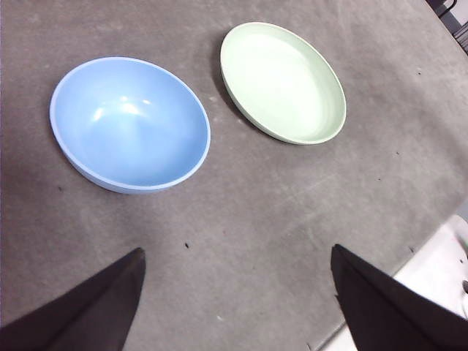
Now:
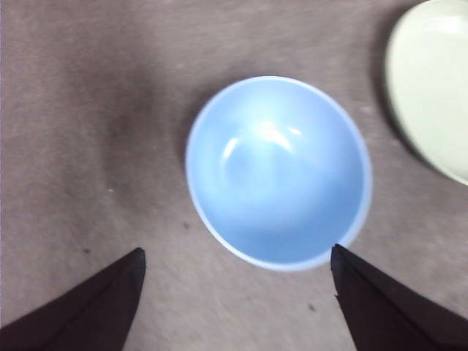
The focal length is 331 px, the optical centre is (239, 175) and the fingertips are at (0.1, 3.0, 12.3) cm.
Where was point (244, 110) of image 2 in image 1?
[103, 87]
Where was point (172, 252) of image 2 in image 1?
[48, 211]
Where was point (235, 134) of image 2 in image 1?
[99, 106]
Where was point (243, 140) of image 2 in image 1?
[107, 113]
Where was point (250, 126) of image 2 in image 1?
[110, 101]
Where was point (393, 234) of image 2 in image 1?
[247, 185]
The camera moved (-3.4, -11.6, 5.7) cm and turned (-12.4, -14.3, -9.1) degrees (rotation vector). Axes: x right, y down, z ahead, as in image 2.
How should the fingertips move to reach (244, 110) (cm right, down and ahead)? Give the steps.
In image 1: (103, 87)
Lens distortion: small
With the camera's turn undone = (103, 87) rotated by (12.4, 14.3, 9.1) degrees = (206, -2)
Parallax in y = -2 - 110 = -112 px
Pixels from centre = -2 - 175 = -177 px
Depth = (focal length · move down - pixels from centre · move ahead) / parallax = (331 · (-11.6) - (-177) · 5.7) / (-112) = (-3839.6 - (-1008.9)) / (-112) = -2830.7 / (-112) = 25.3 cm
Right of the camera = (x - centre x) · depth / focal length = (244 - 239) · 25.3 / 331 = 0.4 cm
Down from the camera = (y - centre y) · depth / focal length = (110 - 175) · 25.3 / 331 = -5.0 cm
Offset = (right, down, depth) - fingertips = (0.4, -5.0, 25.3) - (0.1, 3.0, 12.3) = (0.3, -8.0, 13.0) cm
Is that point where the fingertips would close? no
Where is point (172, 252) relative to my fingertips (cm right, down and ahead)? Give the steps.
In image 1: (48, 211)
Lens distortion: small
With the camera's turn undone = (48, 211) rotated by (12.4, 14.3, 9.1) degrees = (147, 117)
Parallax in y = 117 - 252 = -135 px
Pixels from centre = 117 - 175 = -58 px
Depth = (focal length · move down - pixels from centre · move ahead) / parallax = (331 · (-11.6) - (-58) · 5.7) / (-135) = (-3839.6 - (-330.6)) / (-135) = -3509 / (-135) = 26.0 cm
Right of the camera = (x - centre x) · depth / focal length = (172 - 239) · 26.0 / 331 = -5.3 cm
Down from the camera = (y - centre y) · depth / focal length = (252 - 175) · 26.0 / 331 = 6.0 cm
Offset = (right, down, depth) - fingertips = (-5.3, 6.0, 26.0) - (0.1, 3.0, 12.3) = (-5.4, 3.0, 13.7) cm
Is that point where the fingertips would close? no
